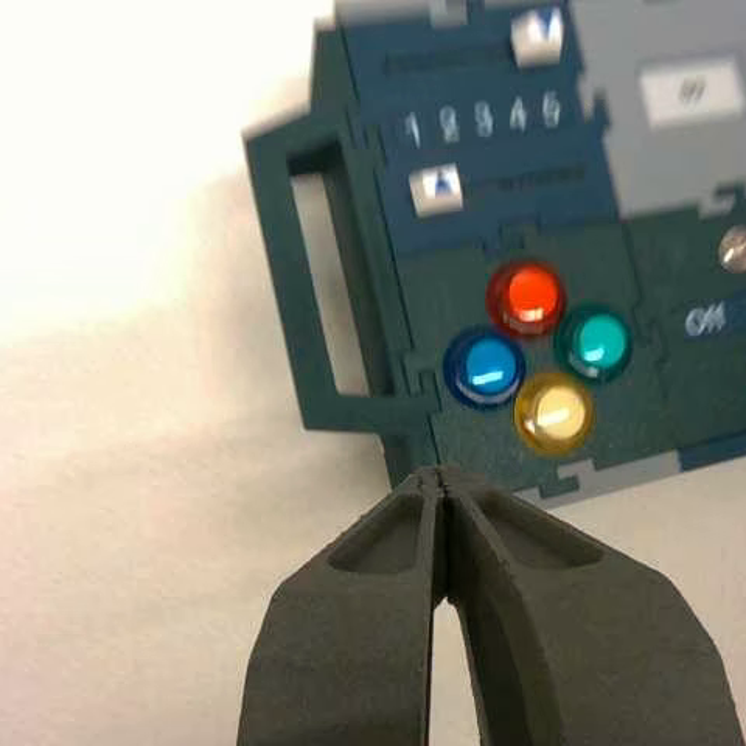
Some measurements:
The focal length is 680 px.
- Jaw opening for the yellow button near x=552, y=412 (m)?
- about 0.032 m
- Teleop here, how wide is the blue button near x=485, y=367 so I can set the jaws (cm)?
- about 3.0 cm
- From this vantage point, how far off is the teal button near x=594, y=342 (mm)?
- about 269 mm
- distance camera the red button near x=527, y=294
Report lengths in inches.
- about 10.5 in
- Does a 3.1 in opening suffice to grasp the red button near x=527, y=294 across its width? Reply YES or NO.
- YES
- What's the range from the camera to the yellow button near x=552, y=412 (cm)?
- about 26.5 cm
